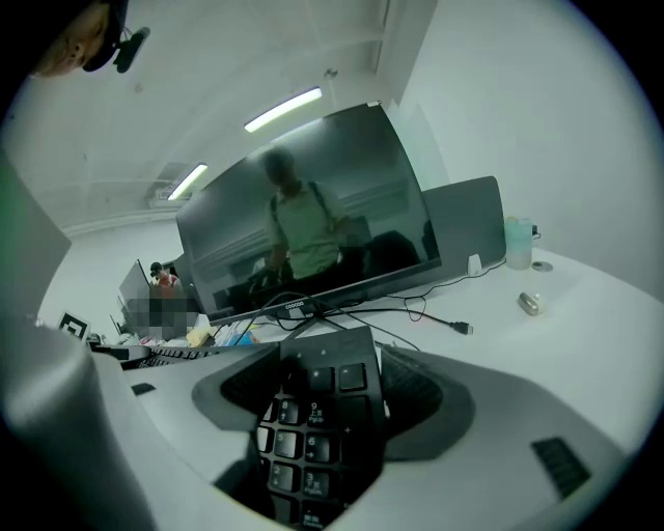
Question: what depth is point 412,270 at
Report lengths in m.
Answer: Roughly 0.267 m.

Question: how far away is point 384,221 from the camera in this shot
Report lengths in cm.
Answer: Roughly 26.1 cm.

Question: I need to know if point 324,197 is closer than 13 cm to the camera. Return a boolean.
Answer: False

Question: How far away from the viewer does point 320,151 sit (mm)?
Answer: Roughly 254 mm.

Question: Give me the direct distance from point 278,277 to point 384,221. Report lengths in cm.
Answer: Roughly 23.2 cm.

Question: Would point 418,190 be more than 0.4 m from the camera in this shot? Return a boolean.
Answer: False

